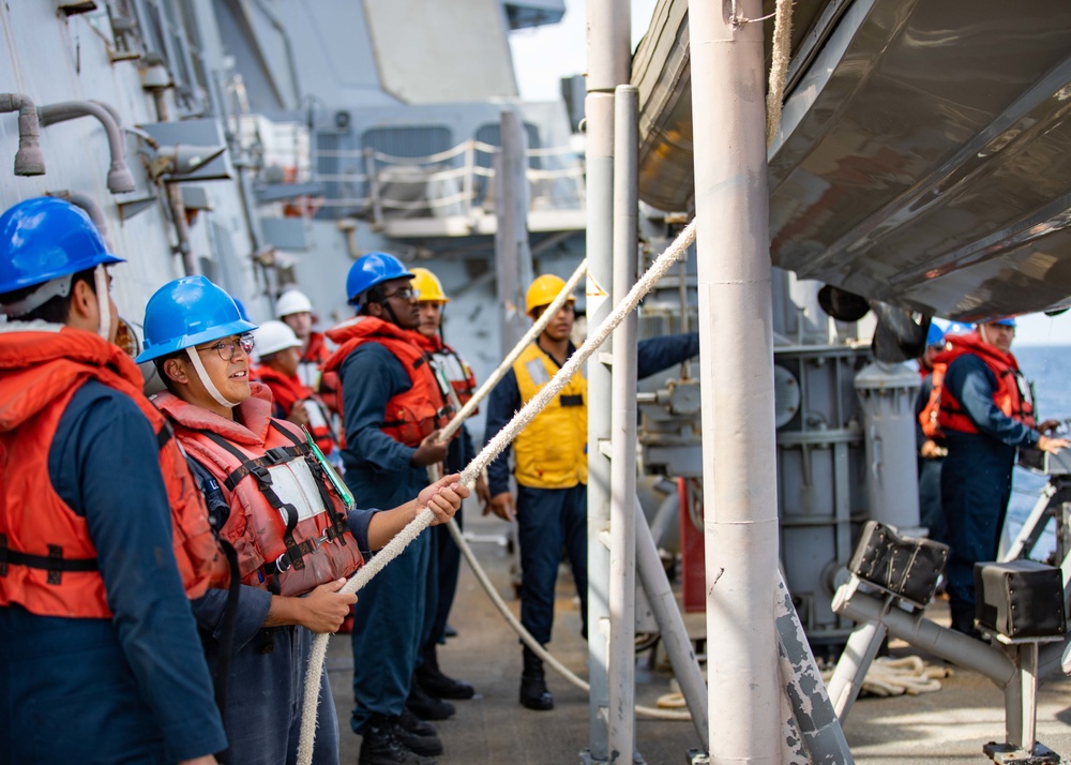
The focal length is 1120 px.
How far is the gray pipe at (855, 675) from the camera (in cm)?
375.0
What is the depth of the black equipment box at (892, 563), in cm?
370.1
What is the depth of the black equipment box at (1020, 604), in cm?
368.8
